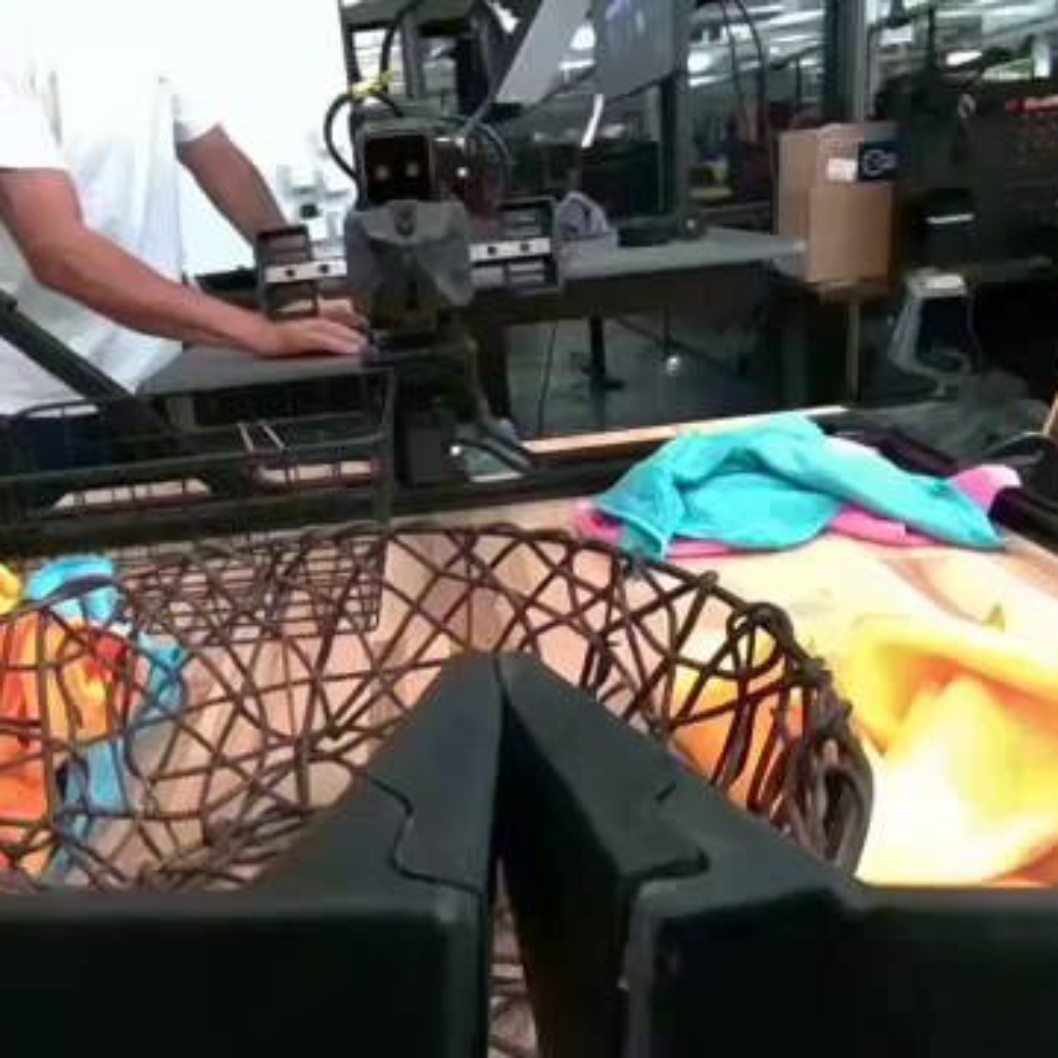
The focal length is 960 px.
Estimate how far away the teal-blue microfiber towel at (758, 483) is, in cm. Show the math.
True size ≈ 22.1 cm
Edges: (615, 486), (938, 481)
Size in pixels = √((938 - 615)² + (486 - 481)²) = 323 px
Depth = focal length · true size / size in pixels = 960 · 22.1 / 323 = 65.7 cm
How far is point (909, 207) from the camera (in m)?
2.517
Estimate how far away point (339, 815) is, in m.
0.068
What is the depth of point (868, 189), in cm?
260.0
